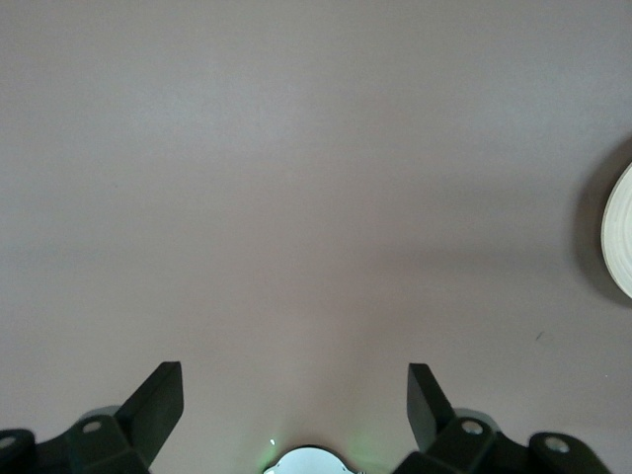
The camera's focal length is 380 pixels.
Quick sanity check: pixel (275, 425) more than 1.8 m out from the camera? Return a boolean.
False
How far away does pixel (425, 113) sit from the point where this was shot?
57.1 cm
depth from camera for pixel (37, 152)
63.0 cm
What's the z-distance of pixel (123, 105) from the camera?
60.2 cm
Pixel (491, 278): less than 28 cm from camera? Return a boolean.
False
